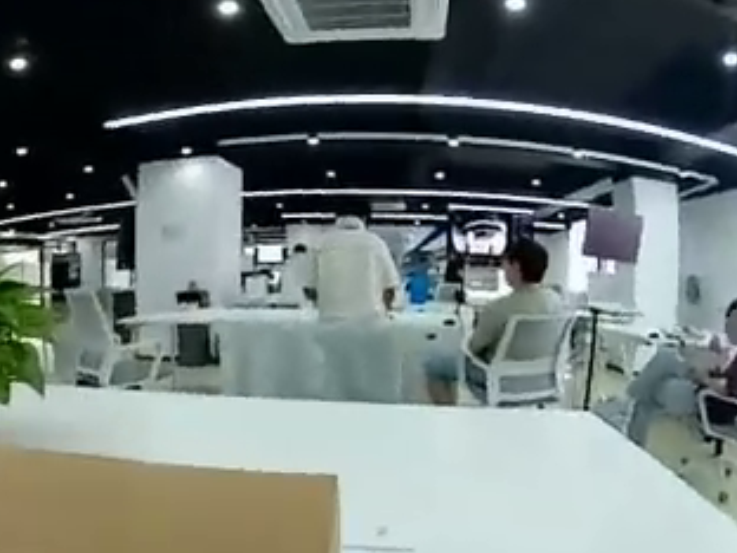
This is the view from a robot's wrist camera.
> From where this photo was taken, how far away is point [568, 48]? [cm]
About 324.4 centimetres.
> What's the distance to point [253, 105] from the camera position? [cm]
About 407.2 centimetres.
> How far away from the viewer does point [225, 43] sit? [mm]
About 3158 millimetres.
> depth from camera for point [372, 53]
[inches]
About 137.7 inches.
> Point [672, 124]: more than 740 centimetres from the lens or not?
No.
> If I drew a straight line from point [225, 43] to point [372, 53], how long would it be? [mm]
About 1055 millimetres.
